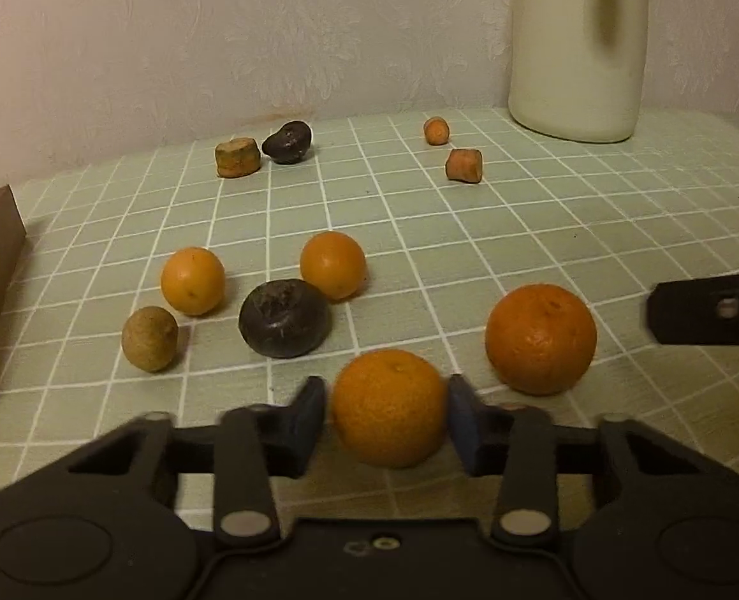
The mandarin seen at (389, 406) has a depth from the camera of 128 millimetres.
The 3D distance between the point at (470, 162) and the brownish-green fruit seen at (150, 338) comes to 230 millimetres.
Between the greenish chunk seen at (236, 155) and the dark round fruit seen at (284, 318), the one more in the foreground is the dark round fruit.
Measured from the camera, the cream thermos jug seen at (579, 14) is 310 millimetres away.
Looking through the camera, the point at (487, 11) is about 419 millimetres away.
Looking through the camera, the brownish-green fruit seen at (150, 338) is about 185 millimetres away.
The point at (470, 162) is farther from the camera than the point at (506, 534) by 248 millimetres.
